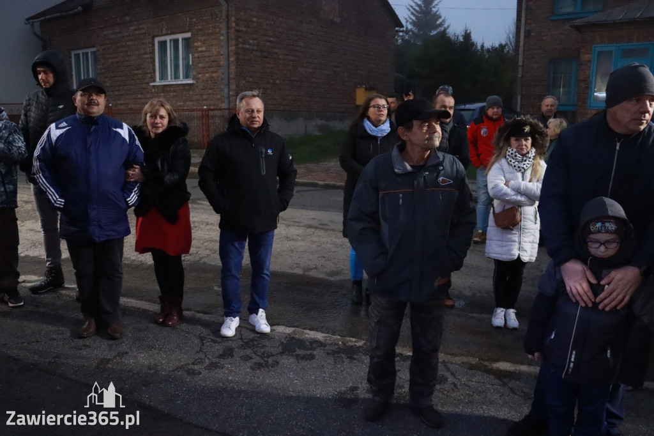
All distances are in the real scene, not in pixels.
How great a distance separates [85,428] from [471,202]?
2639 millimetres

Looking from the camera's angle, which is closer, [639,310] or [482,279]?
[639,310]

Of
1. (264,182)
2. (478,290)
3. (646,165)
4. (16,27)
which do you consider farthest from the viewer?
(16,27)

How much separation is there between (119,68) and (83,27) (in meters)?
2.74

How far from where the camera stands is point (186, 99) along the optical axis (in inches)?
762

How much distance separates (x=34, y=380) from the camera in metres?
3.68

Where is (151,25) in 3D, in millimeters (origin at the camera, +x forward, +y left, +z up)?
(19625, 6359, 6961)

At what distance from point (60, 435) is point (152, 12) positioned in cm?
1917

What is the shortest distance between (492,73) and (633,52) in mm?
11206

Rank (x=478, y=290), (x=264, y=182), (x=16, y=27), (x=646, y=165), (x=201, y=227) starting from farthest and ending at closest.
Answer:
(x=16, y=27), (x=201, y=227), (x=478, y=290), (x=264, y=182), (x=646, y=165)

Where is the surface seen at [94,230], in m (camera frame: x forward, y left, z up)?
(4.28, 1.84, -0.10)

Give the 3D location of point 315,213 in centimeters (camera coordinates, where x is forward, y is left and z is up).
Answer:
(960, 21, 7)

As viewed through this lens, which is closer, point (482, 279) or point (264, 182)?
point (264, 182)

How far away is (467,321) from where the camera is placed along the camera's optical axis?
491cm

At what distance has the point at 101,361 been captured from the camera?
3.98 meters

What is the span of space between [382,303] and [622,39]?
54.6ft

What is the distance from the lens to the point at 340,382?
3.68 metres

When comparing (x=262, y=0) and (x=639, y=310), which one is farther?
(x=262, y=0)

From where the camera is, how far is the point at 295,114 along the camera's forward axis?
20391 mm

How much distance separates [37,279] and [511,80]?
26.0m

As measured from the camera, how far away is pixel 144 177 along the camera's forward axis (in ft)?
14.7

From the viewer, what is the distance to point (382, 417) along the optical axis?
10.8 ft

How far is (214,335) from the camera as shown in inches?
175
